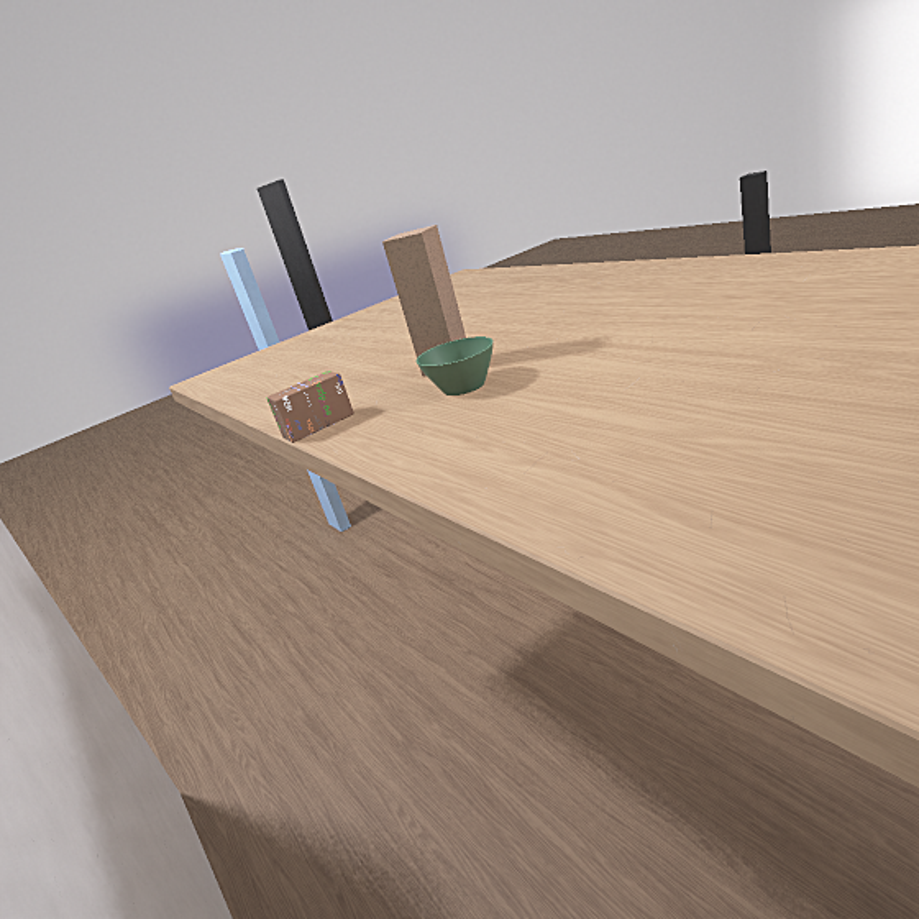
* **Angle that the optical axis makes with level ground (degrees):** 24°
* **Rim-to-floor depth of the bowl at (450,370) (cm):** 3.7 cm
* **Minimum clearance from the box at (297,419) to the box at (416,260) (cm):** 11.0 cm
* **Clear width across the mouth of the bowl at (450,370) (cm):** 8.5 cm
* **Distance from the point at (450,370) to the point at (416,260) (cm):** 15.0 cm
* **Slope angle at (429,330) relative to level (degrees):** 90°
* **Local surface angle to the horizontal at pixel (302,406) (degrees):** 90°
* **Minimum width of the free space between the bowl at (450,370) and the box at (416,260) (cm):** 1.6 cm
